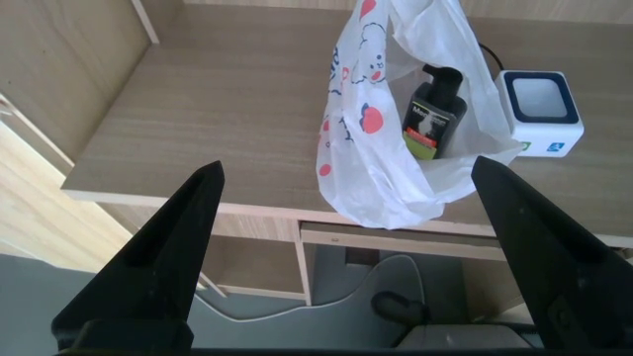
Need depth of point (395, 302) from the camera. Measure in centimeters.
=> 102.7cm
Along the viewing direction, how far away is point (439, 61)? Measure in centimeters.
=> 45.5cm
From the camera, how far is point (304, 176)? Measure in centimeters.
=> 44.6cm
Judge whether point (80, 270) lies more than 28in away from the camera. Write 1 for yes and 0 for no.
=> 1
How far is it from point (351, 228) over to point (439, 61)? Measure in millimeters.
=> 274mm
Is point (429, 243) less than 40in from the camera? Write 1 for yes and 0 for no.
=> 1
